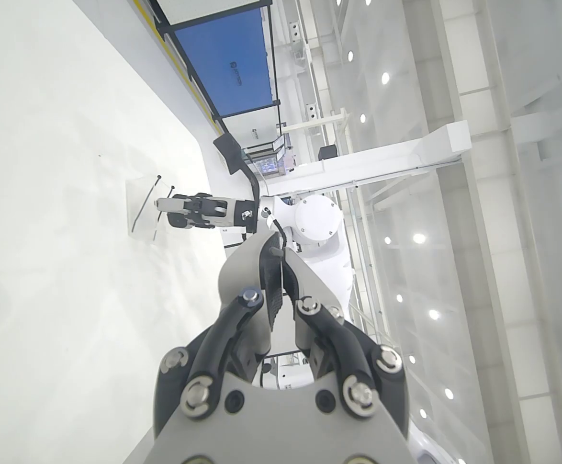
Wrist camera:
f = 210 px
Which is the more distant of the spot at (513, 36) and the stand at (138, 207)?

The spot at (513, 36).

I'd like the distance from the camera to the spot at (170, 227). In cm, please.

Approximately 40.0 centimeters.

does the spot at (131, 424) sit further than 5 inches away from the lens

Yes.

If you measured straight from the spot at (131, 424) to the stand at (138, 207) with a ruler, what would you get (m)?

Approximately 0.283 meters.

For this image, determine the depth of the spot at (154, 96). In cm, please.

Approximately 45.5 centimeters.

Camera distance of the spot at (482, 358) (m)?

Approximately 2.836 meters.

